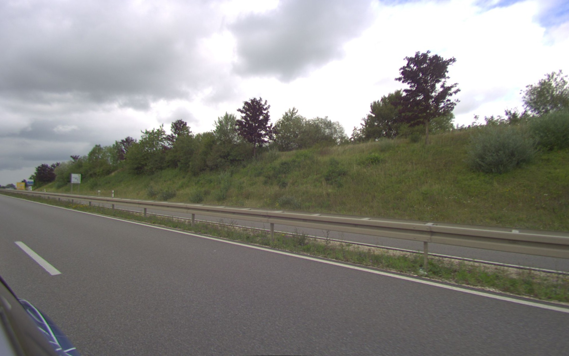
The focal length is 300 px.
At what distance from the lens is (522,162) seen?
17.8m

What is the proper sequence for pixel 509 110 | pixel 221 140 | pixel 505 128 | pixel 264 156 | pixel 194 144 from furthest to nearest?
1. pixel 194 144
2. pixel 221 140
3. pixel 264 156
4. pixel 509 110
5. pixel 505 128

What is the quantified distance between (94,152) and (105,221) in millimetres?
72978

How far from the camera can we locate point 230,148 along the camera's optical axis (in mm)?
38558

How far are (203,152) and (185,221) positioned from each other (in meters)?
33.1

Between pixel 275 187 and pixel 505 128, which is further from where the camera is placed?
pixel 275 187

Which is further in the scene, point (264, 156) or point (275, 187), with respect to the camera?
point (264, 156)

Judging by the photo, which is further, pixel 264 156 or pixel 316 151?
pixel 264 156

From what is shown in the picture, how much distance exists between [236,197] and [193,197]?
5.48 m

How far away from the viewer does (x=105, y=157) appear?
72.4 metres

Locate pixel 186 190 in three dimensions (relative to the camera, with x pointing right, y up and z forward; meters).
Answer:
(-11.88, -1.60, 37.60)

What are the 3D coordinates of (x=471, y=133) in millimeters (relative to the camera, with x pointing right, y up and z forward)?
(15456, 3418, 23910)

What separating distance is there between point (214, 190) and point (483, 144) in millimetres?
25548

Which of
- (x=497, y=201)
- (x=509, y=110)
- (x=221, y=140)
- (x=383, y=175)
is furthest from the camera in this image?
(x=221, y=140)

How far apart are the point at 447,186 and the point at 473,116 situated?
13403 mm

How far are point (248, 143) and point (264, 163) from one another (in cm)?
541

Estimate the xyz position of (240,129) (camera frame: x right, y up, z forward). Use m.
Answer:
(-5.12, 6.01, 38.46)

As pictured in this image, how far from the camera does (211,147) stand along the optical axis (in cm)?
4247

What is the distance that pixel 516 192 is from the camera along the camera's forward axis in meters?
15.9

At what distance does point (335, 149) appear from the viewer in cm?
3155

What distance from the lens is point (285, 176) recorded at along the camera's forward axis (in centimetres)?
2936

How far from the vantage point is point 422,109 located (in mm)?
26012

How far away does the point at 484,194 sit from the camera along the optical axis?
1682 centimetres
